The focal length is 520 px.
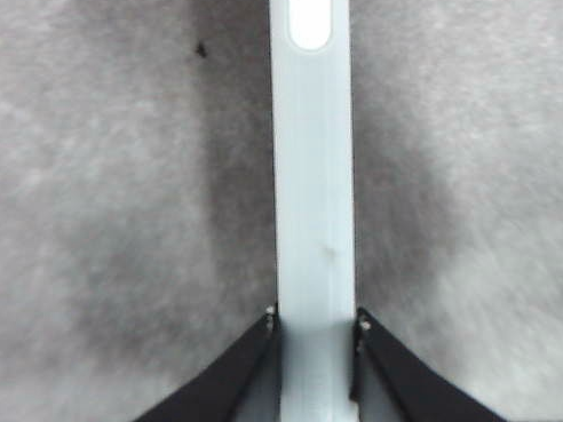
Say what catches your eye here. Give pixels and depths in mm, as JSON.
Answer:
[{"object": "grey handle", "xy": [311, 175], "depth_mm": 115}]

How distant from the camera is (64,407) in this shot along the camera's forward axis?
142 millimetres

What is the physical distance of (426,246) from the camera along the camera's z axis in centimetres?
14.2

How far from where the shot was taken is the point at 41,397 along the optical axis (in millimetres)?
142

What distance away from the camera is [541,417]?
0.458 ft

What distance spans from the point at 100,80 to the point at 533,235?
0.417 feet

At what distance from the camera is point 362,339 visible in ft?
0.362

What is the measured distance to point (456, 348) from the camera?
141mm

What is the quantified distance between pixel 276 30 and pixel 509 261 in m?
0.088

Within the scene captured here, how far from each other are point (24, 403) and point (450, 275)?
11.9 centimetres

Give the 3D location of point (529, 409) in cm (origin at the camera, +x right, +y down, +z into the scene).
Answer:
(6.9, 5.6, 14.0)

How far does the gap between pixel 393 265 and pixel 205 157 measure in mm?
60

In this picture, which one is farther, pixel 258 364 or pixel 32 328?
pixel 32 328

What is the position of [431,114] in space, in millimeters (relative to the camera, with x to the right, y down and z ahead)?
(42, -27, 144)

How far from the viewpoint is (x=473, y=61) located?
145 millimetres

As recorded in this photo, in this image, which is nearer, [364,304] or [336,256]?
[336,256]

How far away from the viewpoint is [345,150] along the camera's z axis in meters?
0.116
